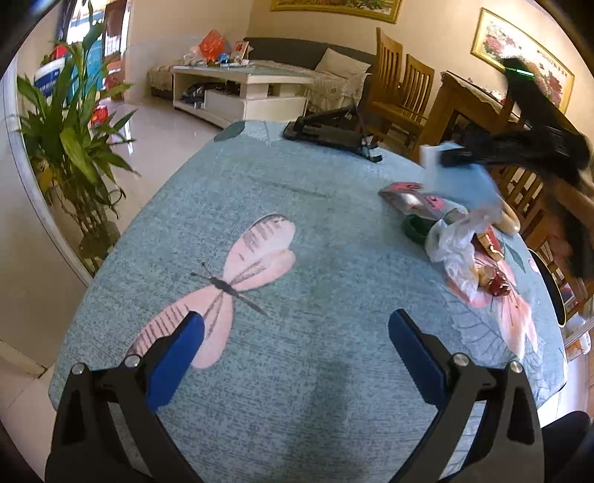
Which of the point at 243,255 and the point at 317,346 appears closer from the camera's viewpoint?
the point at 317,346

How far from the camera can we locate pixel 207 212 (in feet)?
0.609

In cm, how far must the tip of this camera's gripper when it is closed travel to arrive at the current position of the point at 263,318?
2.4

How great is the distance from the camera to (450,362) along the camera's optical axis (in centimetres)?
6.1

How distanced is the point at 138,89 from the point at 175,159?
7.074ft

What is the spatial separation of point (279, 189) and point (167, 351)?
18.5 centimetres

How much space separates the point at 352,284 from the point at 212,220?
123 millimetres

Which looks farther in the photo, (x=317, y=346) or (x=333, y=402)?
(x=317, y=346)

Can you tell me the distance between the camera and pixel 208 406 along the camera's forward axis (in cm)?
9.2

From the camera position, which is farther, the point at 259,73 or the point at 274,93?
the point at 274,93

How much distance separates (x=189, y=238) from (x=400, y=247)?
0.187 m

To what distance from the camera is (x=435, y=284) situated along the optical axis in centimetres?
18.1

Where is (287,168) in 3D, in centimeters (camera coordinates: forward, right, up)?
(25.4, -1.2, 9.0)

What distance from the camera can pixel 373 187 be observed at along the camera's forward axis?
264mm

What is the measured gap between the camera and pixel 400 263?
19.0 centimetres

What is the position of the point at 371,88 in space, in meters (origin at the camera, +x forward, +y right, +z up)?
(1.052, 0.431, 0.922)

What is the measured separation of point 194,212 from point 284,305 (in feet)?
0.370

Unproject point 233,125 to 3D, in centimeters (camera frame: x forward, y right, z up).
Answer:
(32.4, -10.5, 19.7)

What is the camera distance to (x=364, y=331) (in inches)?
5.54

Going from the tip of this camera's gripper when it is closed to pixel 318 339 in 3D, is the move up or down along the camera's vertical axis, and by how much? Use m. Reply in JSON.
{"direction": "down", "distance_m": 0.022}

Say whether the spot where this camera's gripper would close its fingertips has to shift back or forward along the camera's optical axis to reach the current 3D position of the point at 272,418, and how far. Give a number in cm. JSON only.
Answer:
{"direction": "back", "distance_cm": 3.6}

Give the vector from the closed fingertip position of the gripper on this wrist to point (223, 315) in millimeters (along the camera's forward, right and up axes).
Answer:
(0, -45, -8)

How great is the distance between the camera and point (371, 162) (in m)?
0.307

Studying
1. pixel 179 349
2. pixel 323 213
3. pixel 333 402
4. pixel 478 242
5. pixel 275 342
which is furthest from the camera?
pixel 478 242

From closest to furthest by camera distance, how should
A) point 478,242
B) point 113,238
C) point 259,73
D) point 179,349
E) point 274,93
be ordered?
point 179,349, point 478,242, point 113,238, point 259,73, point 274,93

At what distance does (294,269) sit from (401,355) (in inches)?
3.80

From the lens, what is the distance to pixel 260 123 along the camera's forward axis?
335 millimetres
